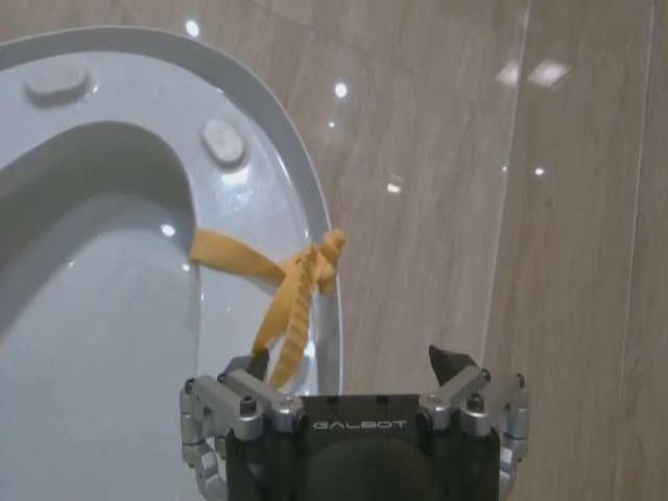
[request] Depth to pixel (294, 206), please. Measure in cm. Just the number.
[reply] 27.4
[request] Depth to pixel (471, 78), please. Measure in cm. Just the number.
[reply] 66.0
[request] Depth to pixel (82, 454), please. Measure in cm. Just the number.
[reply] 24.6
